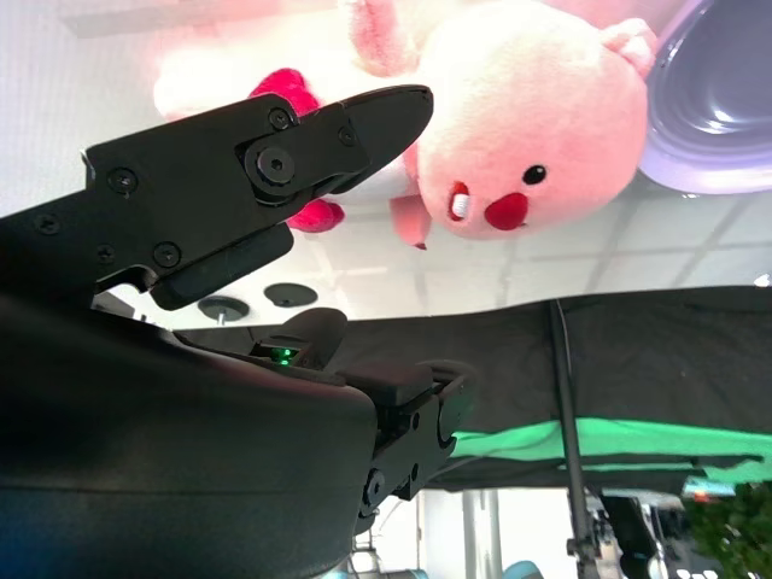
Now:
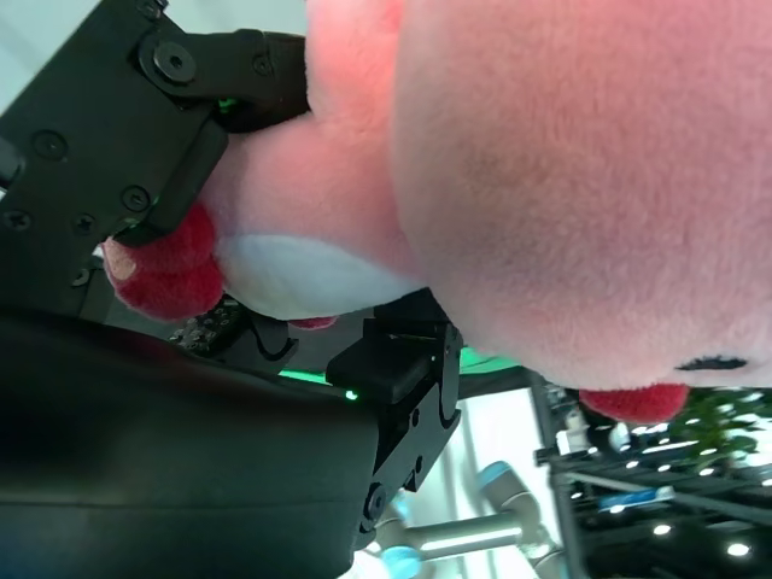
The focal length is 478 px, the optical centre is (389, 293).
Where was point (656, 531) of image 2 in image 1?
out of view
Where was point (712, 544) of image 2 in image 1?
out of view
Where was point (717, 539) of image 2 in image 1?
out of view
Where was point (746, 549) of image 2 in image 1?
out of view
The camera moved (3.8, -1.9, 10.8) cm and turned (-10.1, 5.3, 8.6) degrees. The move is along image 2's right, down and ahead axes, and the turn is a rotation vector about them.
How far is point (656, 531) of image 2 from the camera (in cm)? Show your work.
Match in image 1: out of view, so can't triangulate
Estimated depth ≈ 421.7 cm
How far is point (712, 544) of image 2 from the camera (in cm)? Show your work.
Match in image 1: out of view, so can't triangulate
Estimated depth ≈ 397.6 cm
